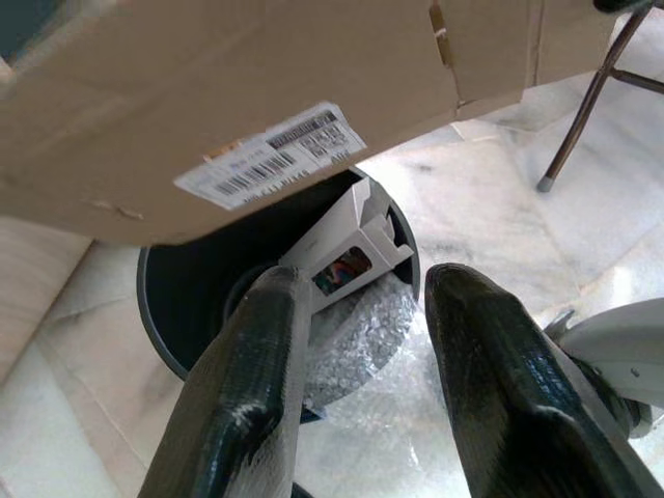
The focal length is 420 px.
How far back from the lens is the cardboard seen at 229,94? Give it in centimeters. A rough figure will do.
Roughly 20 cm from the viewpoint.
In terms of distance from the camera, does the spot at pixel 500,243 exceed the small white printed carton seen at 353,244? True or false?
true
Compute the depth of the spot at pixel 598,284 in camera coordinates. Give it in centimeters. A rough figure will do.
75 cm from the camera.
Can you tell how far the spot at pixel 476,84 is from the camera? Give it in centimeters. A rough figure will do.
It's roughly 20 cm from the lens.
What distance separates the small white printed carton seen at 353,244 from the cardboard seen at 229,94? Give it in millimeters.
It comes to 293 mm.
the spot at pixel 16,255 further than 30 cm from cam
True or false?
true
